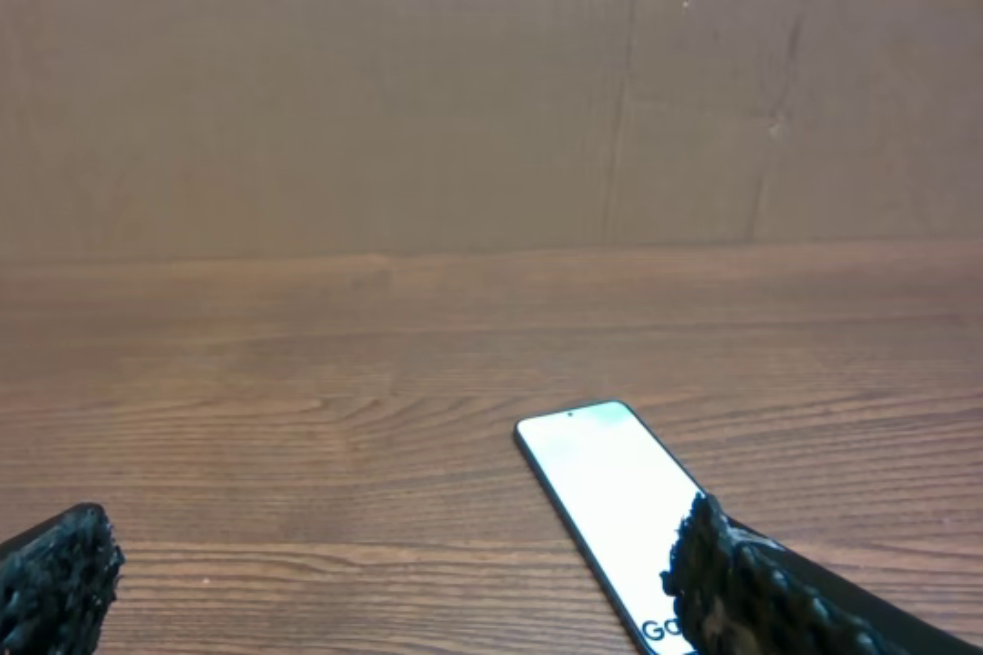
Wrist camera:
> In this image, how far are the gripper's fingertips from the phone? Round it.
about 0.25 m
